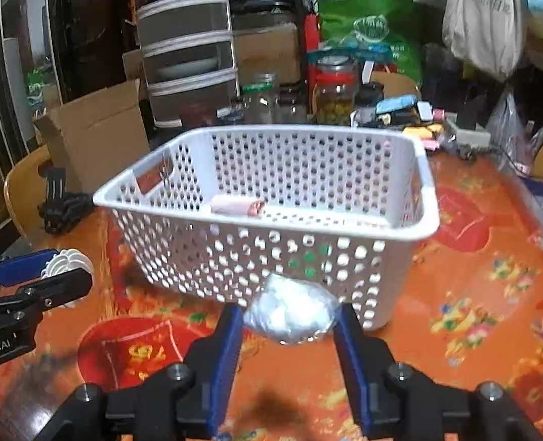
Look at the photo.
Length of the straight line joining the spot at (141, 291) and the spot at (79, 241) in cm?
20.0 cm
ok so the spot at (76, 238) and the spot at (309, 380), which one is further away from the camera in this shot
the spot at (76, 238)
I want to know how far the spot at (79, 241) is from the camera. In cm, please.
44.1 cm
Find the distance between the spot at (467, 279) and the camera. In cm, please.
28.9 cm
Range to the spot at (342, 84) in cm?
61.7 cm
Quick sanity check: the spot at (141, 291) more than 20 cm out from the camera? (Y/N)
Y
I need to know if the spot at (217, 379) is closer than 10 cm to the camera. (Y/N)
Y
How far does the spot at (342, 84) sit from the spot at (309, 380) in cm?
59.0 cm
